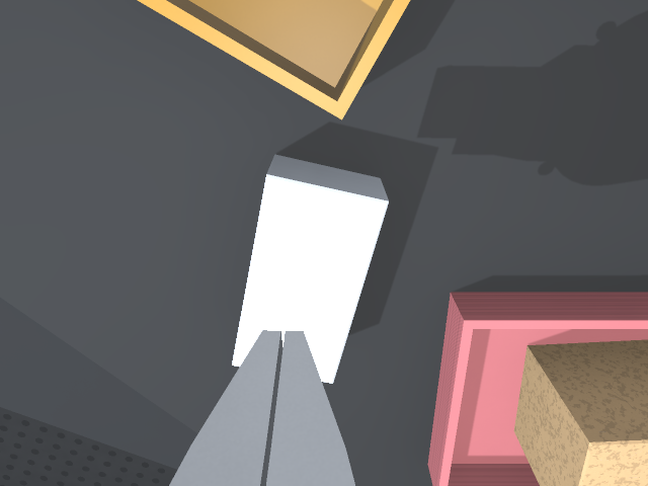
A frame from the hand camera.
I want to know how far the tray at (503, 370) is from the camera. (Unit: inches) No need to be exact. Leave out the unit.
9
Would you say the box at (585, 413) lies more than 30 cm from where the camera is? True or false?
false
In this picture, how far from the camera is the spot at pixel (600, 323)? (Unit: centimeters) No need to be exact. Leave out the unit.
19
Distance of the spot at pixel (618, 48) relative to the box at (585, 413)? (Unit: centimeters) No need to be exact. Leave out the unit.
14
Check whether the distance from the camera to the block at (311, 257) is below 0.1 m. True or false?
false
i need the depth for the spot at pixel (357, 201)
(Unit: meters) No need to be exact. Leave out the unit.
0.16
